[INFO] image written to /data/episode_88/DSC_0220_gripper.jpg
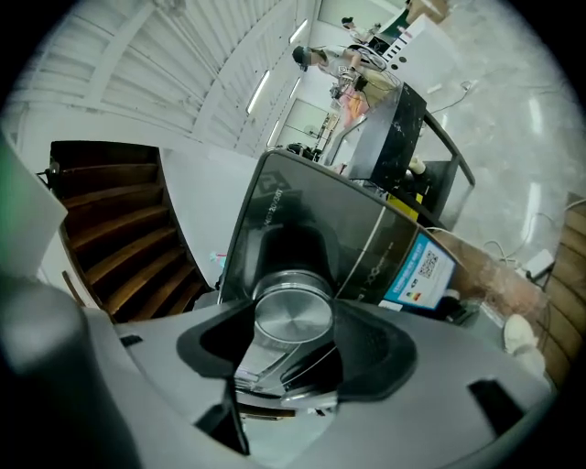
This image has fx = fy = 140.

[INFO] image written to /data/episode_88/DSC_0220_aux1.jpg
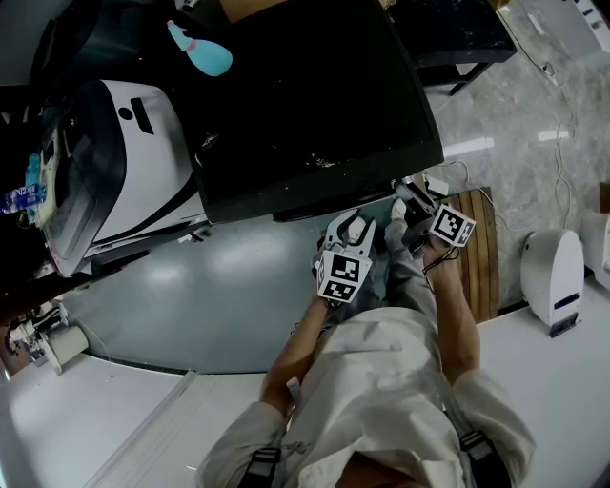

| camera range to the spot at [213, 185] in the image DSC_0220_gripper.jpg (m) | 1.43 |
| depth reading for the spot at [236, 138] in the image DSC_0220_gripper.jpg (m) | 3.28 |
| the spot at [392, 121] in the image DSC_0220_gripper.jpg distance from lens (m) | 0.38 |
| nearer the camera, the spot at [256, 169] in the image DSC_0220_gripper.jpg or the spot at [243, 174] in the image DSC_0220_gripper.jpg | spot at [256, 169] in the image DSC_0220_gripper.jpg |
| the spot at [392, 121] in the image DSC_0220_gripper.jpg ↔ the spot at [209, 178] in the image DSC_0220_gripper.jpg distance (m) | 1.71 |
